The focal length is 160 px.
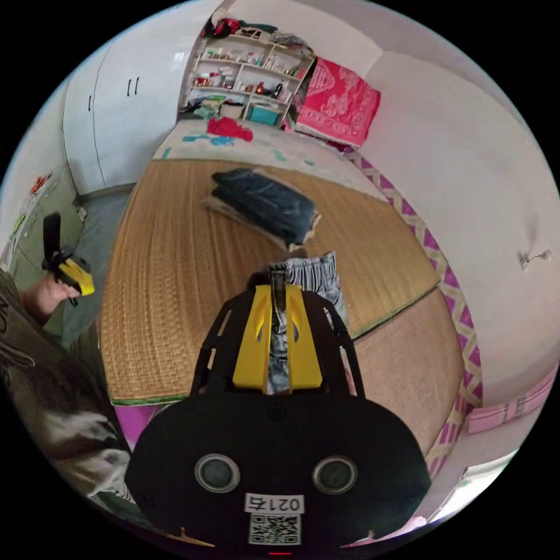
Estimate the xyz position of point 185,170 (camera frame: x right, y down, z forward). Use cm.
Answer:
(-51.9, -63.8, 68.0)

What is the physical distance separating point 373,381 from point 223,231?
85.6cm

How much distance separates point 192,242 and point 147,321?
0.994ft

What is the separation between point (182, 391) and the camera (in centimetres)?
33.9

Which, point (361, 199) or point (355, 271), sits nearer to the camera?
point (355, 271)

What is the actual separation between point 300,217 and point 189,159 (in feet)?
2.601

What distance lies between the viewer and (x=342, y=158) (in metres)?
1.816

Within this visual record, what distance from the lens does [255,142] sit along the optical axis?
3.770ft

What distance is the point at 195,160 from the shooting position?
74.6cm

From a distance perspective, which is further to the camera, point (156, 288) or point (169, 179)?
point (169, 179)

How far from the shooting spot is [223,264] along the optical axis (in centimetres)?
53.4

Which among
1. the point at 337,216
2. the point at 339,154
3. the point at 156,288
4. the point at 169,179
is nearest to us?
the point at 156,288

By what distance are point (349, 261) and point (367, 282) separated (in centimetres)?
14.1

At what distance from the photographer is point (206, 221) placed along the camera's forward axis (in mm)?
582

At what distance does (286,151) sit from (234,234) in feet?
4.086

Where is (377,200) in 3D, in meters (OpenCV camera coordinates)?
(1.014, -0.922, 1.451)

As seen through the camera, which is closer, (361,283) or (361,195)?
(361,283)

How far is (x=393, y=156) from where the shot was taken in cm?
142.5

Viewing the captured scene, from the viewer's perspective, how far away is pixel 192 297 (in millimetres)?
453

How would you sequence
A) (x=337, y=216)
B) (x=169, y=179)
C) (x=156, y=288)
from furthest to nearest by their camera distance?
1. (x=337, y=216)
2. (x=169, y=179)
3. (x=156, y=288)

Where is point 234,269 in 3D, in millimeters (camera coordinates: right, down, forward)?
(-157, -60, 539)

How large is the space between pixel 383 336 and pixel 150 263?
995mm

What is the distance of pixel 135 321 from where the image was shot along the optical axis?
0.360 metres
